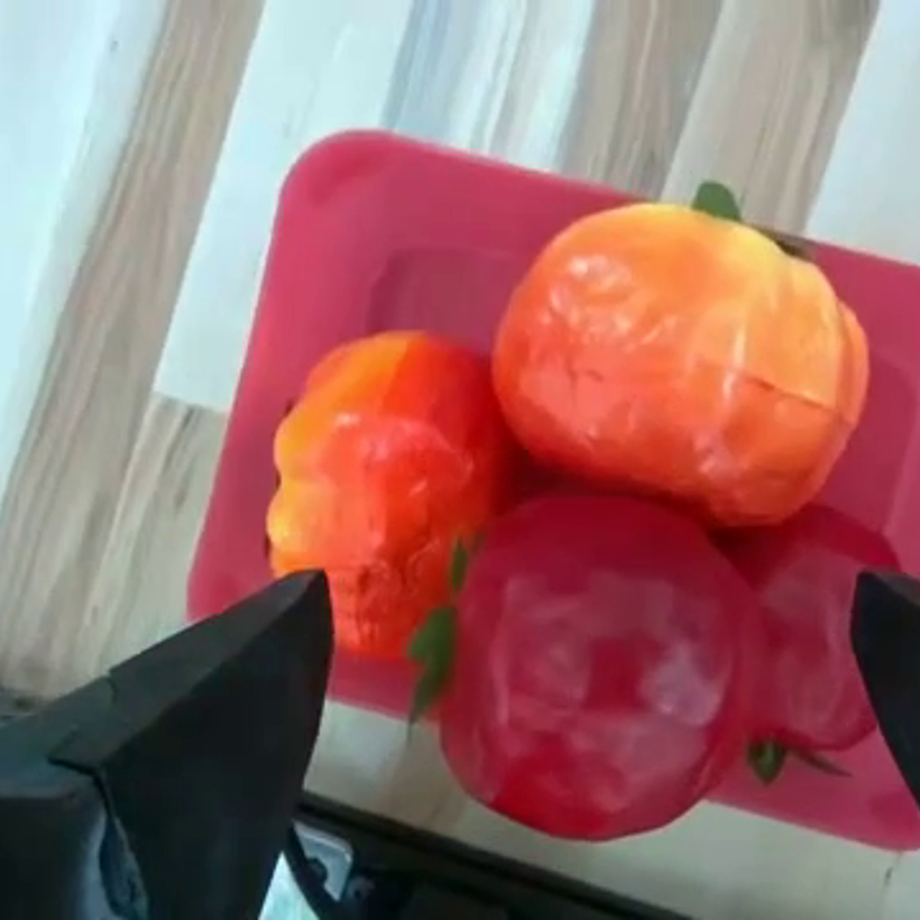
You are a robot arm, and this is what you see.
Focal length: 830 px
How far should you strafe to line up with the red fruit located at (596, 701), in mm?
right: 3mm
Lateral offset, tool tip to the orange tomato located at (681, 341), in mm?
right: 20mm
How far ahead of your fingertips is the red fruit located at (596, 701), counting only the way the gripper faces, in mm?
17mm
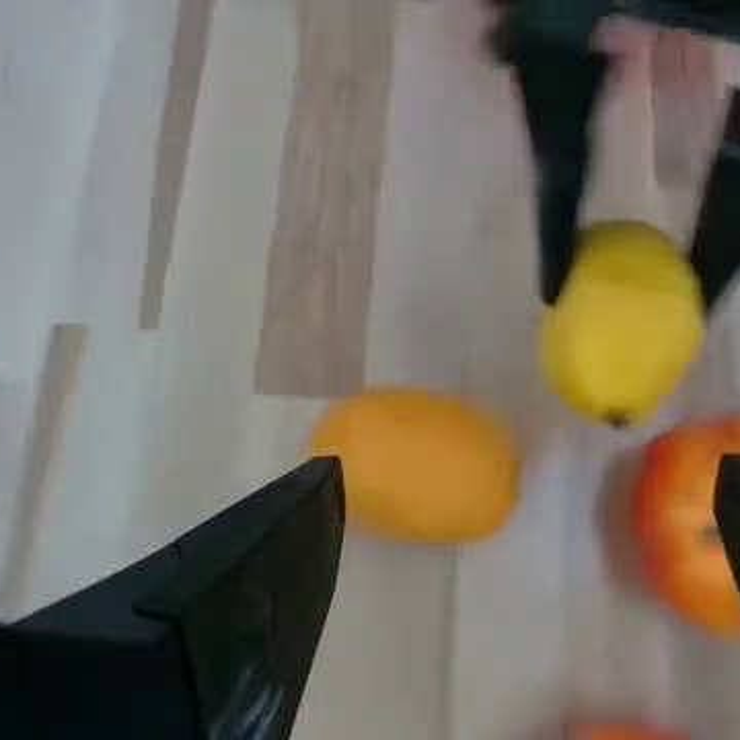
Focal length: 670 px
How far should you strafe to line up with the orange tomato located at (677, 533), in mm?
right: 62mm
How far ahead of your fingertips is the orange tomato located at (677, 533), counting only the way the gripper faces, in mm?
100mm
